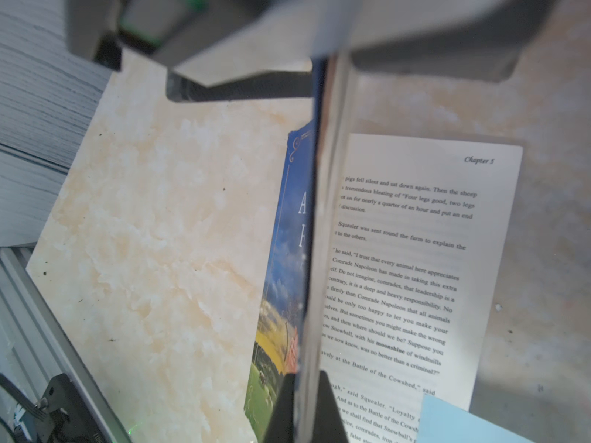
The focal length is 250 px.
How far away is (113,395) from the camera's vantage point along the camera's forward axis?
26.1 cm

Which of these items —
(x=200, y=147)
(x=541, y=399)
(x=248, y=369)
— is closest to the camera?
(x=541, y=399)

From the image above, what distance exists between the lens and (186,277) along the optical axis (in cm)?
23.7

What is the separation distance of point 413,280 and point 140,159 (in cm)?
28.7

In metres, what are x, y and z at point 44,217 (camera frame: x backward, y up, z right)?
(-0.355, 0.005, -0.352)

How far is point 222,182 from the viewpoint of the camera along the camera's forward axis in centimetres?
23.0

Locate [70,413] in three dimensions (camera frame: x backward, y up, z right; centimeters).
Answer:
(-26.2, -19.2, -24.1)

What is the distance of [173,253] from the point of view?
24.6 cm

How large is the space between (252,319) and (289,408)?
14.6 cm

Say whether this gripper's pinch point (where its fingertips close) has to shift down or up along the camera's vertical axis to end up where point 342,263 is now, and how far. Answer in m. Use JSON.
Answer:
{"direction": "up", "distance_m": 0.025}

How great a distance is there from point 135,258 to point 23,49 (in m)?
0.233

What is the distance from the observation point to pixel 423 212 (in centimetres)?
16.6

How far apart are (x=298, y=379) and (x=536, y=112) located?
192mm

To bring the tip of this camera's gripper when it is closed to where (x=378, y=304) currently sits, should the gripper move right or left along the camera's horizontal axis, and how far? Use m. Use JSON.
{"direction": "right", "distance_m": 0.055}

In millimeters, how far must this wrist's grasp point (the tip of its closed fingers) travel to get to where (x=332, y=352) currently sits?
97

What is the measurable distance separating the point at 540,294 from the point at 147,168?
13.26 inches

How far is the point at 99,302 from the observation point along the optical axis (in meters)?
0.281

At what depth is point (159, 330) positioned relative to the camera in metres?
0.244

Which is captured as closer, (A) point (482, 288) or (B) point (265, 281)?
(A) point (482, 288)

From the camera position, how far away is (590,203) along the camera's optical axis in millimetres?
135

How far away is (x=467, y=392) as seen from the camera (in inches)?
5.73

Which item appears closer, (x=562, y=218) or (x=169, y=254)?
(x=562, y=218)

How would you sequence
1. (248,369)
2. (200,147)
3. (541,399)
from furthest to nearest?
(200,147)
(248,369)
(541,399)

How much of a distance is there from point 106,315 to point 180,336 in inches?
4.20

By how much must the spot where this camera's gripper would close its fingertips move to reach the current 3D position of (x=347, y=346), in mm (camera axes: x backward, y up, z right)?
(-83, -30, 35)

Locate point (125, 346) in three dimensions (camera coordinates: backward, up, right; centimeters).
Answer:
(-26.0, -12.3, -17.9)

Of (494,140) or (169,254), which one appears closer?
(494,140)
